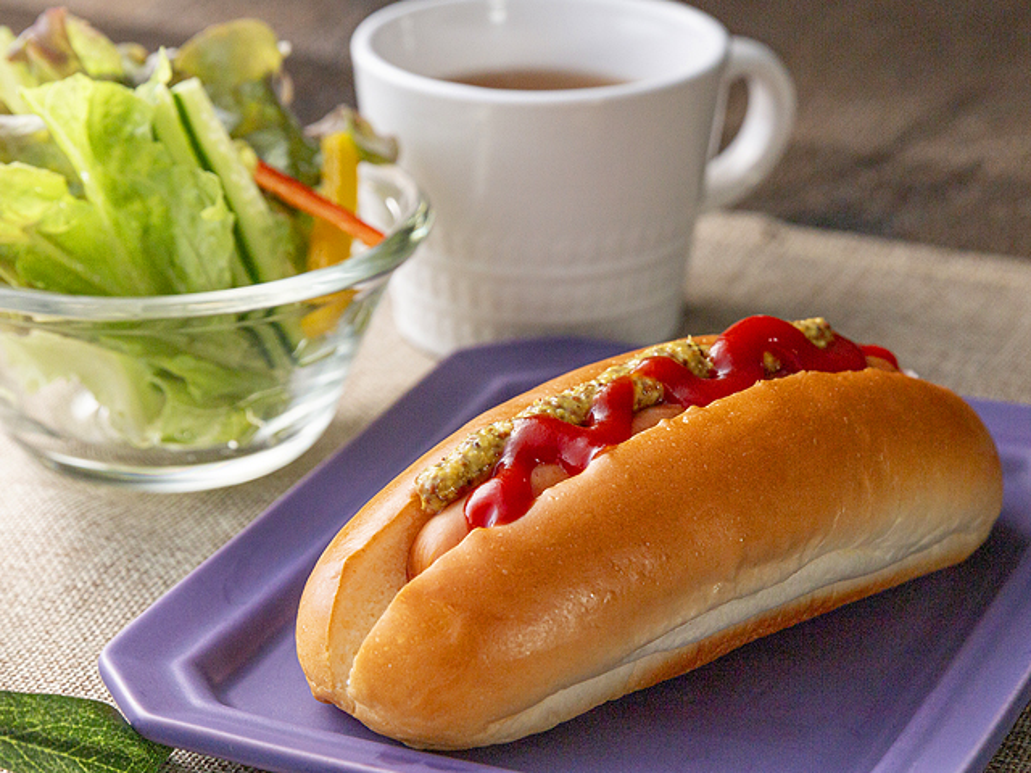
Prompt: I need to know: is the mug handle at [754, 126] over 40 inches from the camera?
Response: No.

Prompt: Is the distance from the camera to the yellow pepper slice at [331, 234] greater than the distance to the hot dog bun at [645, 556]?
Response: Yes.

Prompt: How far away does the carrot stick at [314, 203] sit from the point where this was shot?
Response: About 41.1 centimeters.

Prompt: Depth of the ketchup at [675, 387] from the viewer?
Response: About 35.8 centimeters.

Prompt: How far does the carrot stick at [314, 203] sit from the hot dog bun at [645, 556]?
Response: About 13.2 centimeters.

